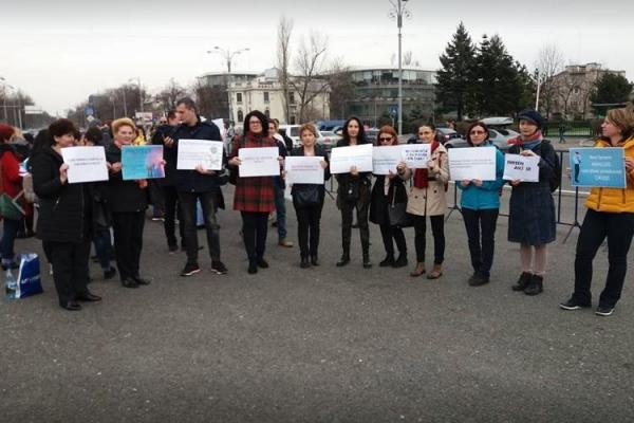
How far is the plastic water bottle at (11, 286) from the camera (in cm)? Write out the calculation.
Edges: (11, 268), (11, 299)
Actual size ≈ 35.1 cm
Size in pixels = 299 - 268 = 31 px
Focal length ≈ 530 px
Distance = focal length · actual size / size in pixels = 530 · 35.1 / 31 = 600.1 cm
